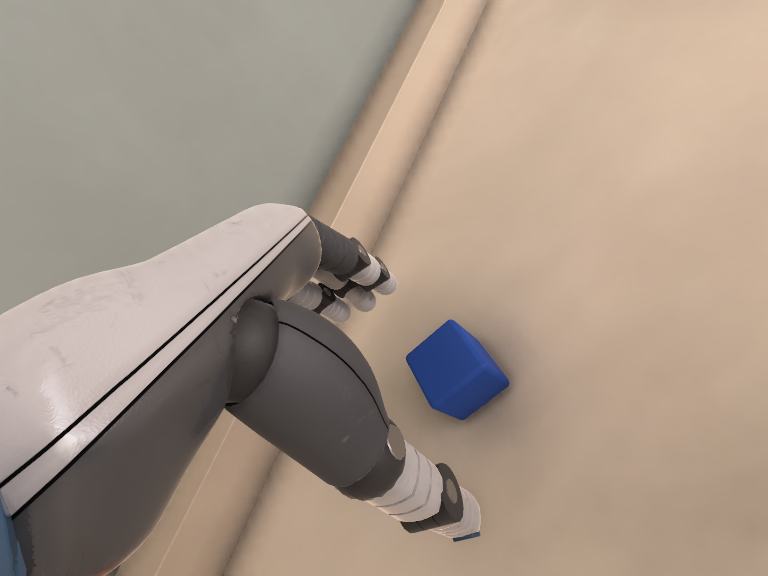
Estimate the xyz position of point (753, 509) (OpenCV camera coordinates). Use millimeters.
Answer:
(179, 107, 167)

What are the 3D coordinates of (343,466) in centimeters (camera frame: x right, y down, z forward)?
(-1.3, 5.9, 11.5)

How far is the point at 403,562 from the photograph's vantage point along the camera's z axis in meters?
0.252

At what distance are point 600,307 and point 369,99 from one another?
0.407m

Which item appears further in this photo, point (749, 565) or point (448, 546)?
point (448, 546)

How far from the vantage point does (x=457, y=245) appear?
0.358 metres

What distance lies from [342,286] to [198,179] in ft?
0.683

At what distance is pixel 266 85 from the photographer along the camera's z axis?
389 millimetres

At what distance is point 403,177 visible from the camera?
1.523 feet

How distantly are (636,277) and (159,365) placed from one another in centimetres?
28.3

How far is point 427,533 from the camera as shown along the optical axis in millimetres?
251

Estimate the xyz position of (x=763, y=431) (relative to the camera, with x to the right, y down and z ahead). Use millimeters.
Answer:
(194, 73, 176)

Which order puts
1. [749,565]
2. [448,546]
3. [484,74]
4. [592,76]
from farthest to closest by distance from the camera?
[484,74] > [592,76] > [448,546] > [749,565]

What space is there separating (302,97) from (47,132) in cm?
24.9

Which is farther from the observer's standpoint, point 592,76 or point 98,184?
point 592,76

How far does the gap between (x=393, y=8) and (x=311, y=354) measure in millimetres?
588

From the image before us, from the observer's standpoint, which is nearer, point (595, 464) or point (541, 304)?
point (595, 464)

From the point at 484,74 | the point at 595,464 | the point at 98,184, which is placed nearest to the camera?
the point at 595,464

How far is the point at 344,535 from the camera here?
289 millimetres

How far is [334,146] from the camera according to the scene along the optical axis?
46.2 centimetres

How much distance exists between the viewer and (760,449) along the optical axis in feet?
0.570

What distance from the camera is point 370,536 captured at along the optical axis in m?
0.275

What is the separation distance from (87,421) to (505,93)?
0.488 meters
